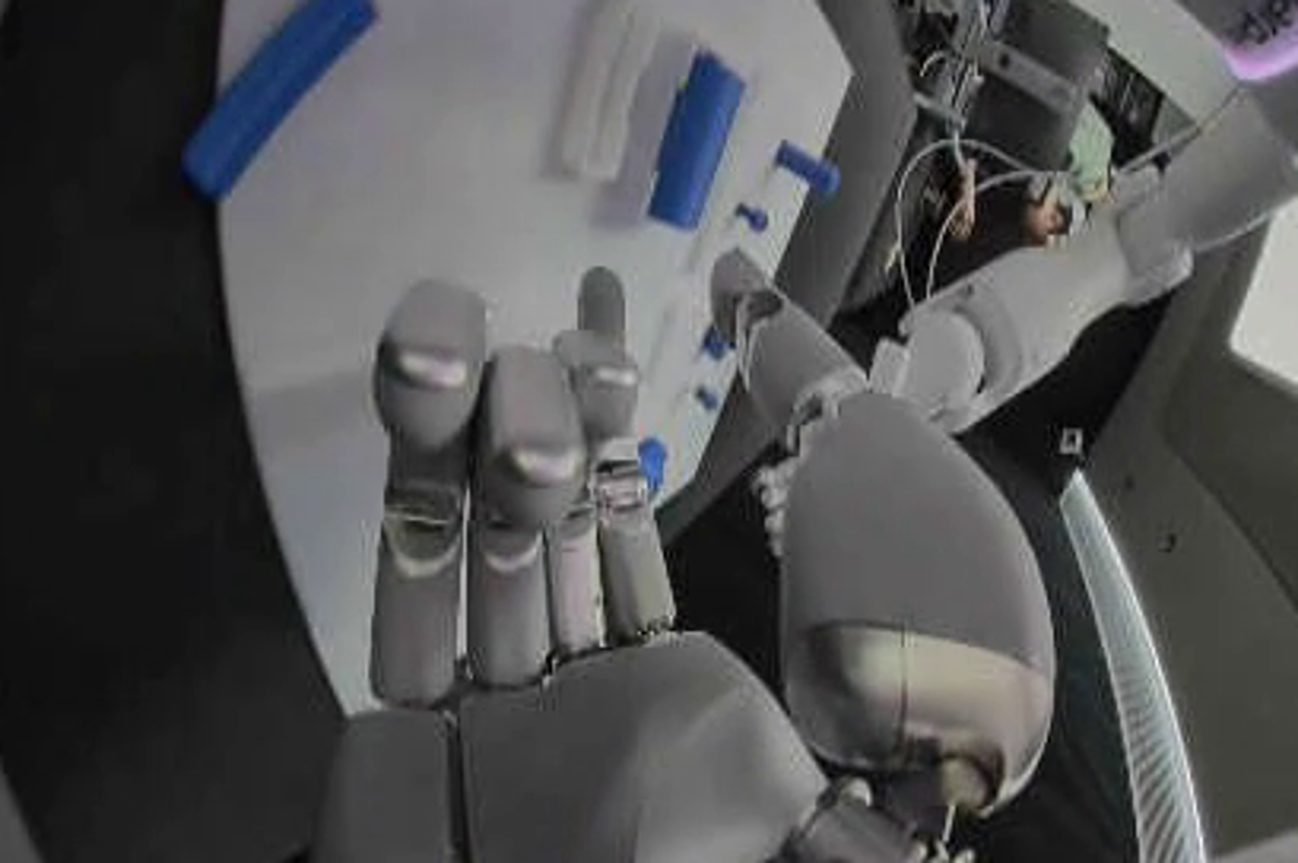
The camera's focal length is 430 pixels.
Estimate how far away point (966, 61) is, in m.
0.90
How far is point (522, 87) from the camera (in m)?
0.12
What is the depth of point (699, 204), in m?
0.18
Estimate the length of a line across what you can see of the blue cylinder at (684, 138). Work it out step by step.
True size ≈ 2.8 cm
Opposite edges: (663, 131), (724, 151)
Size in pixels = √((724 − 663)² + (151 − 131)²) = 64 px
